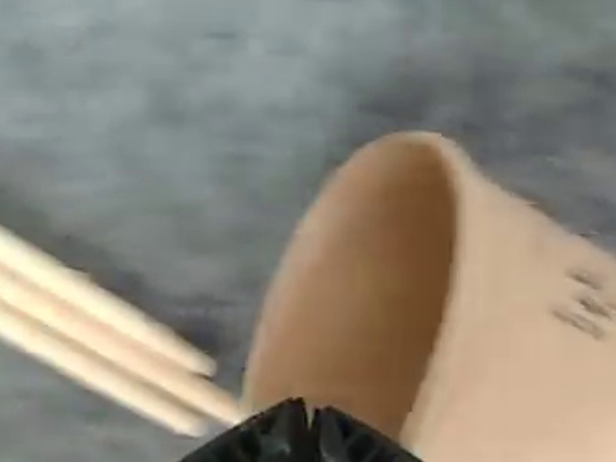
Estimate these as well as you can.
depth of point [422, 95]
A. 18.3 centimeters B. 35.5 centimeters
Answer: A
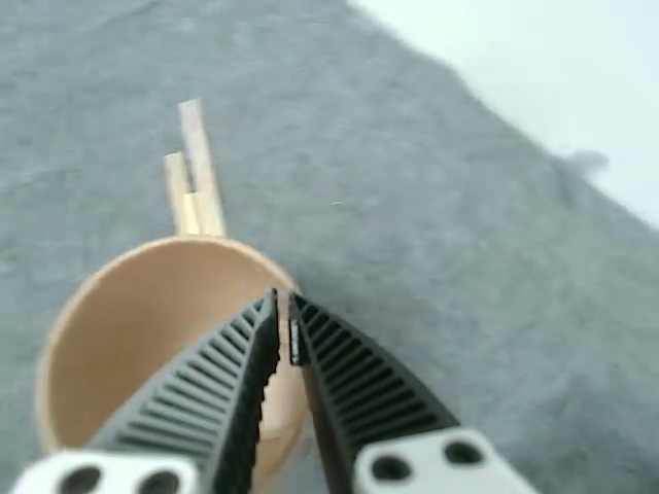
depth of point [556, 137]
A. 34.3 centimeters B. 55.2 centimeters C. 88.8 centimeters D. 21.4 centimeters
Answer: A
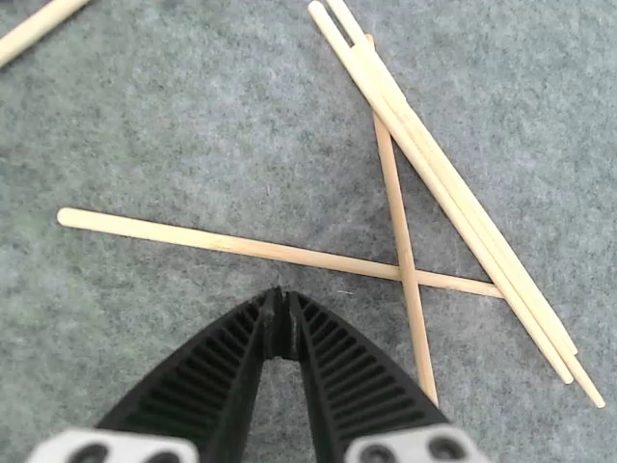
depth of the single chopstick at [271, 251]
A. 26.5 centimeters B. 45.5 centimeters C. 9.0 centimeters D. 15.4 centimeters
Answer: D
